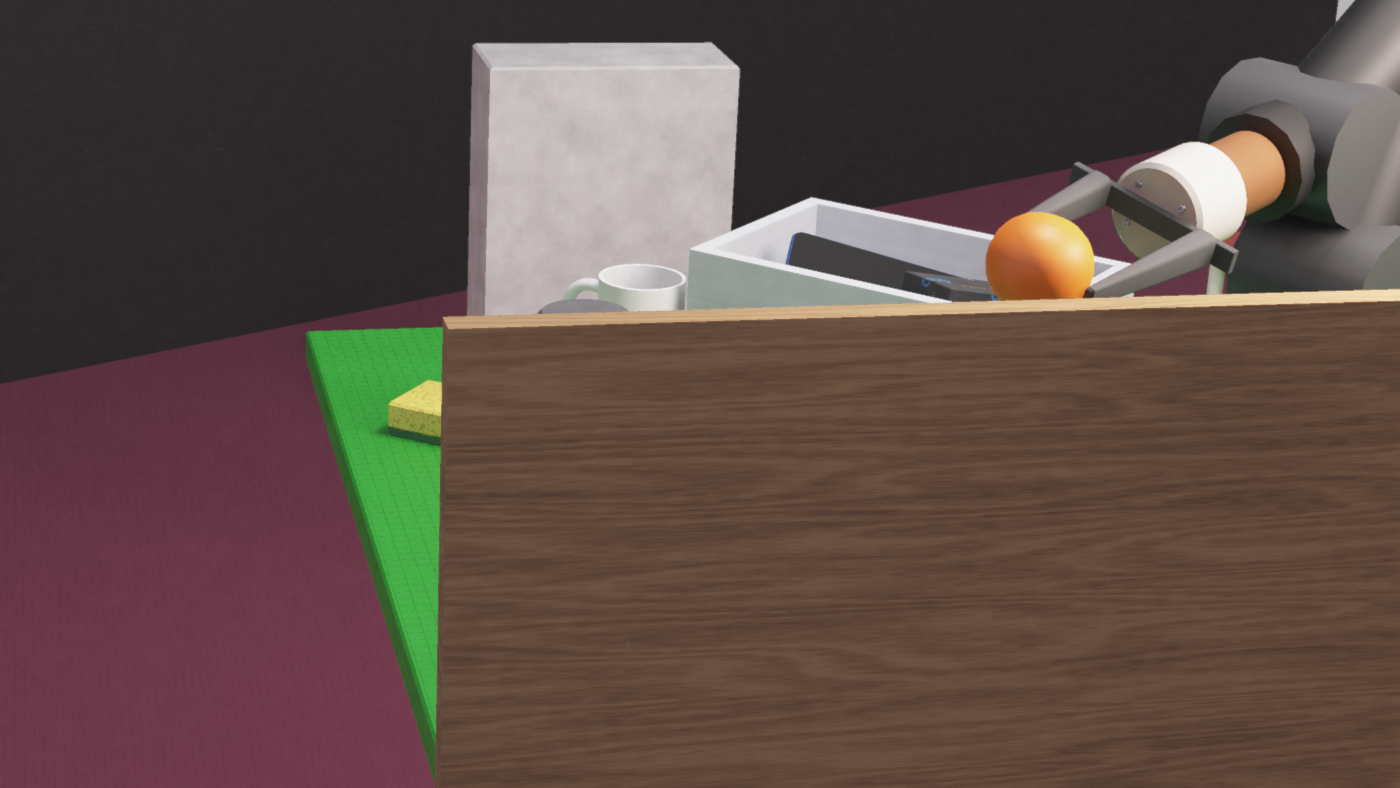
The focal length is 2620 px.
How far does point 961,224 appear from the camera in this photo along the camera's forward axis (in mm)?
6062

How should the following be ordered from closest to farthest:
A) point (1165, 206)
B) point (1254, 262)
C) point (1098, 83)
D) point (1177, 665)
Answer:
point (1177, 665)
point (1165, 206)
point (1254, 262)
point (1098, 83)

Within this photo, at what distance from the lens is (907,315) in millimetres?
1423

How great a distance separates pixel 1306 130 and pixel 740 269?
49.7 cm

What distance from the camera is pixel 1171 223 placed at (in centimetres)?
167.2

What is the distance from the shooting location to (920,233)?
2194 mm

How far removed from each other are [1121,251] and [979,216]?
1.244 ft

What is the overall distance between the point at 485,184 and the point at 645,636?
7.984ft

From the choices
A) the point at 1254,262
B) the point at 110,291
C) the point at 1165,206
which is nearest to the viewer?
the point at 1165,206

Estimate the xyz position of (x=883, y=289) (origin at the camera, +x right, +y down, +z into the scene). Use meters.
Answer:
(0.141, -0.080, 2.017)

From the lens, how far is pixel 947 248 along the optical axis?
2.184 m

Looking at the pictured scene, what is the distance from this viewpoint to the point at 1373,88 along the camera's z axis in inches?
69.50

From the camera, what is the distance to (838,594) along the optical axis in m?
1.472

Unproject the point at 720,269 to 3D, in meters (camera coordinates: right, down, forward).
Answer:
(0.016, -0.099, 2.083)

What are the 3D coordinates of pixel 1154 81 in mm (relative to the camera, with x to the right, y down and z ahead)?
(1164, -800, 6718)

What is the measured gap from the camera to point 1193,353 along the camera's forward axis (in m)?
1.473

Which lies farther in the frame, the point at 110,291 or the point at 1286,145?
the point at 110,291

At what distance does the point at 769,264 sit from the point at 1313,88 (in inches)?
18.63

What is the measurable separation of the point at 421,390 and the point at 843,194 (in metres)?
4.110

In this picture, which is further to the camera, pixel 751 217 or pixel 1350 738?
pixel 751 217

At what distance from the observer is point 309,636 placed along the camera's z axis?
150.71 inches

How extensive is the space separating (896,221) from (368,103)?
120.18 inches

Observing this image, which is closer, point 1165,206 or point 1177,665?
point 1177,665
